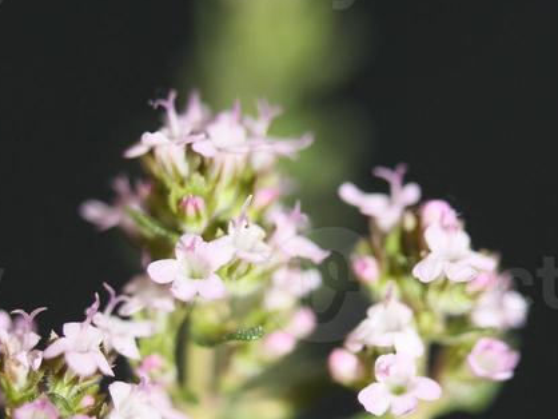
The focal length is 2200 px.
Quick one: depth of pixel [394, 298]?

I'd estimate 14.0 centimeters.

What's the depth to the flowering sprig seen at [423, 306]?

Roughly 14.1 centimeters.

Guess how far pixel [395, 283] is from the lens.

I'd say 14.2 centimeters.

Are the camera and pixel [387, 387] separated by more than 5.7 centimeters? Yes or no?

Yes.

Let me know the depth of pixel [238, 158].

Looks like 13.9 centimeters.

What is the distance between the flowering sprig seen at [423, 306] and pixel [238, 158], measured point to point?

Somewhere around 1.5 centimeters.

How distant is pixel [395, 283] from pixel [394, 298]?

Estimated: 0.2 centimeters.

